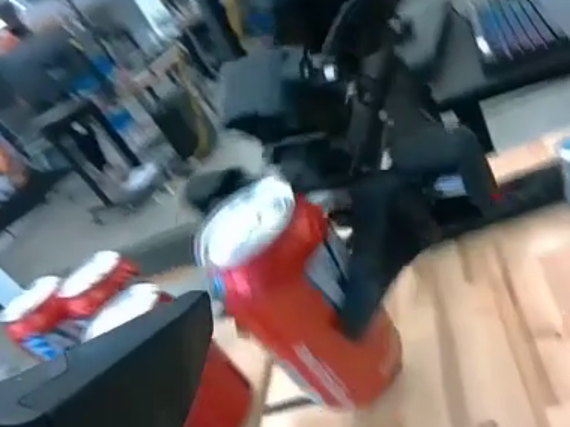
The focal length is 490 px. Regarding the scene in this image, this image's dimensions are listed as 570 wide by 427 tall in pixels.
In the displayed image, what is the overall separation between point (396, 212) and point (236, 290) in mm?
86

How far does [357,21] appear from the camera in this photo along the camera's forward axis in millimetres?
282

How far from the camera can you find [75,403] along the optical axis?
6.5cm

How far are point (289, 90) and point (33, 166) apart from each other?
5652mm

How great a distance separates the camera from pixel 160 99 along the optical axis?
4545 millimetres

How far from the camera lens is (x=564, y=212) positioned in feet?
1.883

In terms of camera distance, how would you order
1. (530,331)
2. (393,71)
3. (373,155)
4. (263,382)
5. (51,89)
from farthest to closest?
(51,89), (530,331), (263,382), (393,71), (373,155)

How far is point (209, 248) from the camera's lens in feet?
0.762

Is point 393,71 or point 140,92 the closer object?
point 393,71

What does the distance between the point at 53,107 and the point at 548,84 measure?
162.56 inches

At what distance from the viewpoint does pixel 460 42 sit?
3.416 ft

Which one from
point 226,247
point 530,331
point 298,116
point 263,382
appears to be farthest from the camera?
point 530,331

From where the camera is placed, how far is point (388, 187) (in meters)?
0.232

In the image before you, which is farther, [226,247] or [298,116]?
[298,116]

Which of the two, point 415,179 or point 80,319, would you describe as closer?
point 415,179

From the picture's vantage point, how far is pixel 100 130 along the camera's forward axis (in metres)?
4.597

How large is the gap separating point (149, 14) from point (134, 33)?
260mm

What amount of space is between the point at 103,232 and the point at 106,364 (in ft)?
14.200

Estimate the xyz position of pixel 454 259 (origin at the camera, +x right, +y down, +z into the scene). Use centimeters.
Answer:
(22.3, 6.0, 61.3)

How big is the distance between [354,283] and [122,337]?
6.33 inches

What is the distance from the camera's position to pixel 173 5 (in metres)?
5.484

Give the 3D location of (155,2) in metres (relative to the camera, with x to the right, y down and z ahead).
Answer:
(-1.332, -2.216, 5.383)

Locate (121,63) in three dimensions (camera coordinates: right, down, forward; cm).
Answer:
(-158.9, -147.1, 508.5)
